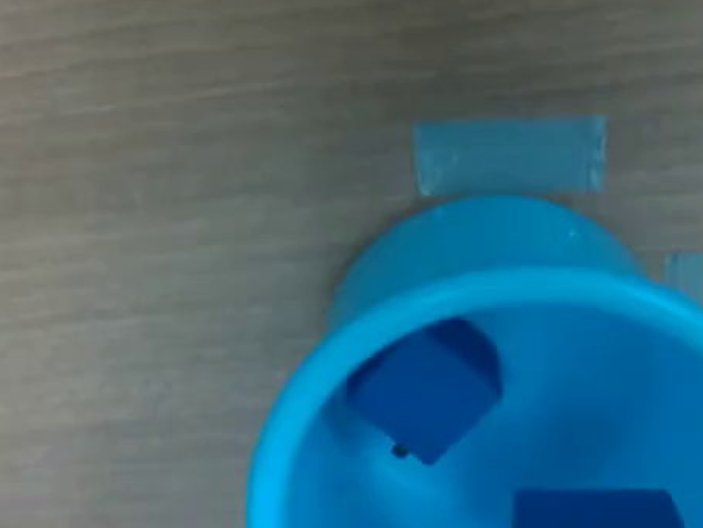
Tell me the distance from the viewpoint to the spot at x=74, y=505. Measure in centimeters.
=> Approximately 26.1 centimeters
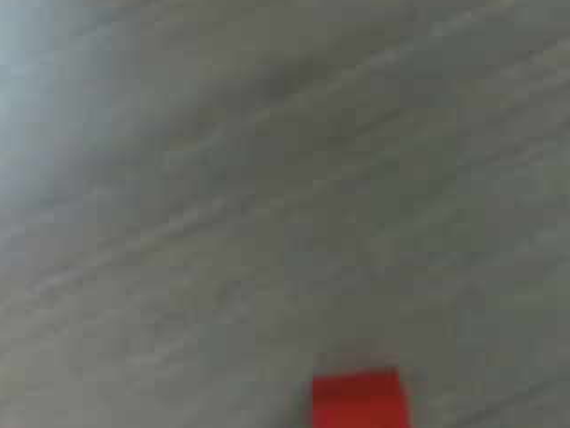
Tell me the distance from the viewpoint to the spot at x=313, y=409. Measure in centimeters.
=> Approximately 28.8 centimeters
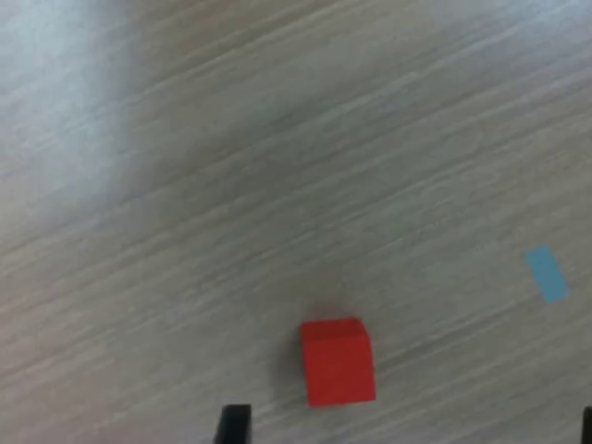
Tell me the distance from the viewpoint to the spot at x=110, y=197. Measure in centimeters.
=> Approximately 22.8 centimeters
